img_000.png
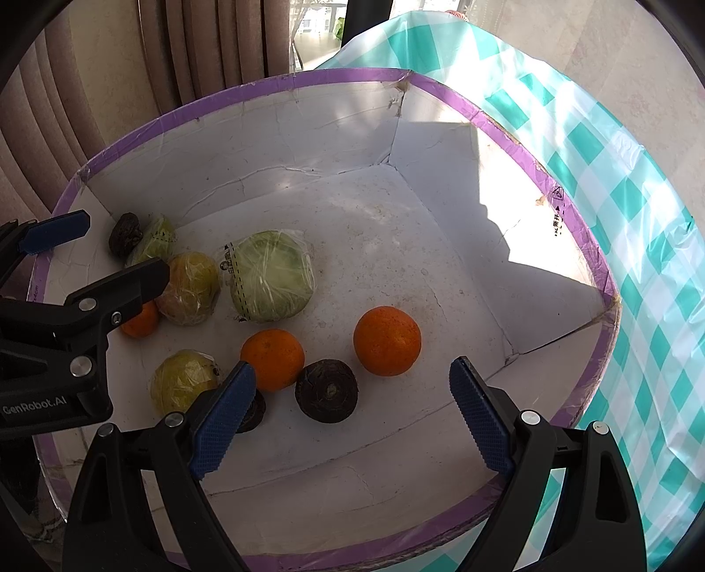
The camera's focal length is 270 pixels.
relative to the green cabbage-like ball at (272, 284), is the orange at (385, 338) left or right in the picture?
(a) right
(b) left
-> (a) right
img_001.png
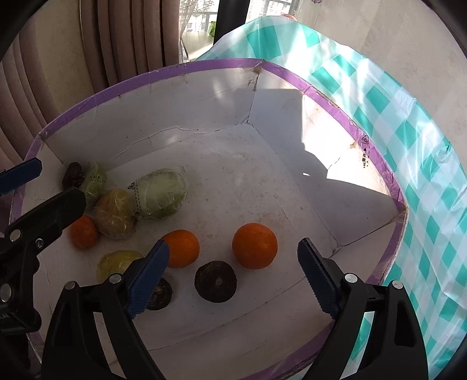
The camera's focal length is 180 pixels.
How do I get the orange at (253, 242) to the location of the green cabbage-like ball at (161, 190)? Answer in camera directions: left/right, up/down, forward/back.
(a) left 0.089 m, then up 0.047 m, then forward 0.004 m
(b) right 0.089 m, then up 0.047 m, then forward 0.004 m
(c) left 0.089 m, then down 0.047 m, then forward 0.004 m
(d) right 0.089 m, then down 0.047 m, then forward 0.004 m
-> (a) left 0.089 m, then up 0.047 m, then forward 0.004 m
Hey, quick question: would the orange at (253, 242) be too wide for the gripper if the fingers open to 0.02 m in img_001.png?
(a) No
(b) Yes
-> (b) Yes
